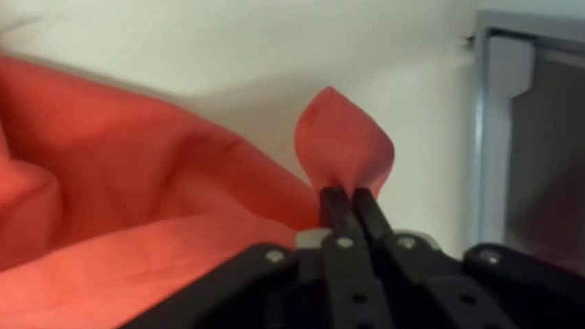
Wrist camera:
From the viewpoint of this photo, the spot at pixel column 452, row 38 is 25 cm away.
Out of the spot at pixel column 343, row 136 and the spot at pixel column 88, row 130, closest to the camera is the spot at pixel column 343, row 136.
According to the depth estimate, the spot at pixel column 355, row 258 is 12 cm from the camera.
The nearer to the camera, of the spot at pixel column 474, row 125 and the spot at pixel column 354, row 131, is the spot at pixel column 354, row 131.
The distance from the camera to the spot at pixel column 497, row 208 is 22 cm.
